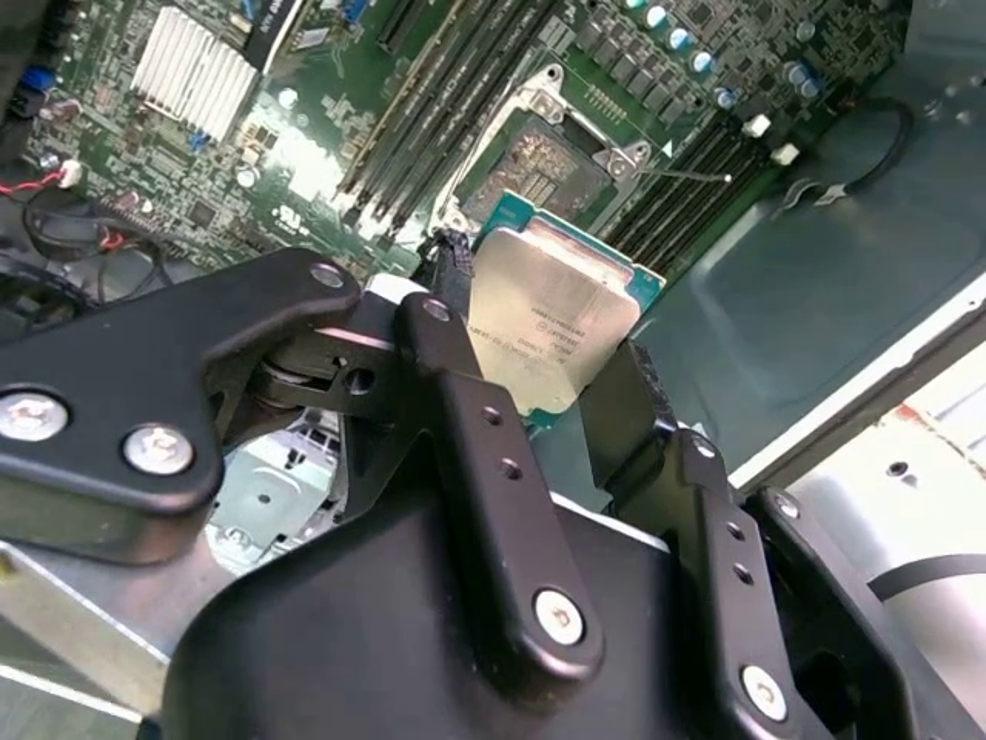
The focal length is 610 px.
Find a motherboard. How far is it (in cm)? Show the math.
Pixel: (344, 130)
Opposite edges: (33, 139), (815, 139)
Apparent size = 815 − 33 = 782 px
Physical size ≈ 38.1 cm
Depth = focal length × physical size / apparent size = 610 × 38.1 / 782 = 29.7 cm
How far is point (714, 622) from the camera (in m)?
0.076
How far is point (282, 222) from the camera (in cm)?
31.7
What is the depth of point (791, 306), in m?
0.248
